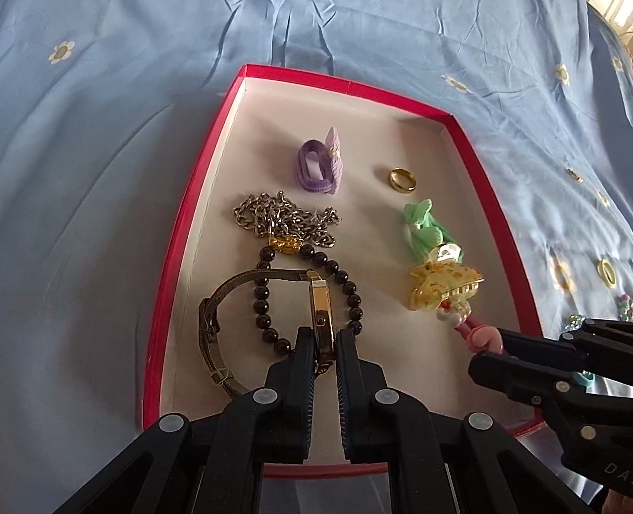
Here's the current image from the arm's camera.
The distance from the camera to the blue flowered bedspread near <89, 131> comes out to 196mm.
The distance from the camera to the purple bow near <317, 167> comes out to 203mm.
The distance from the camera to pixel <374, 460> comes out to 66mm.
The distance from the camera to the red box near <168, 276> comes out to 125mm.
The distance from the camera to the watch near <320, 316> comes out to 117mm.
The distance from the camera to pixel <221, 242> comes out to 166mm.
